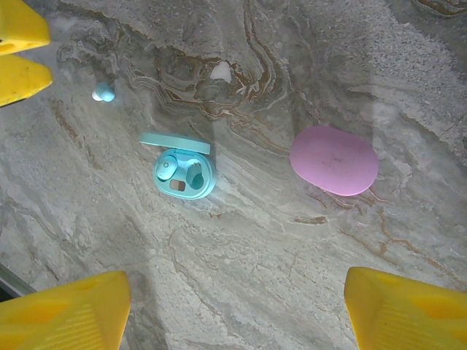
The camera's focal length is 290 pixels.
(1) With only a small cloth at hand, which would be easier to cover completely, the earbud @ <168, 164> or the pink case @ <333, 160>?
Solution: The earbud.
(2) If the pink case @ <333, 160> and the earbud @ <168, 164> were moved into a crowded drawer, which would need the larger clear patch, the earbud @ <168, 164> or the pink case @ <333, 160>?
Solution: The pink case.
